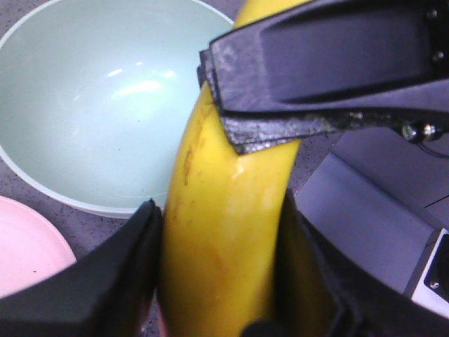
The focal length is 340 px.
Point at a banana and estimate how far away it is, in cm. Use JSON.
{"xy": [225, 199], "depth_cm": 9.9}
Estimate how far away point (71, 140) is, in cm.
29.5
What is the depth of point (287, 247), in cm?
10.4
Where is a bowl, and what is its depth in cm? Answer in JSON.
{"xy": [99, 83], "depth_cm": 32.6}
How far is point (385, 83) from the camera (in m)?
0.081
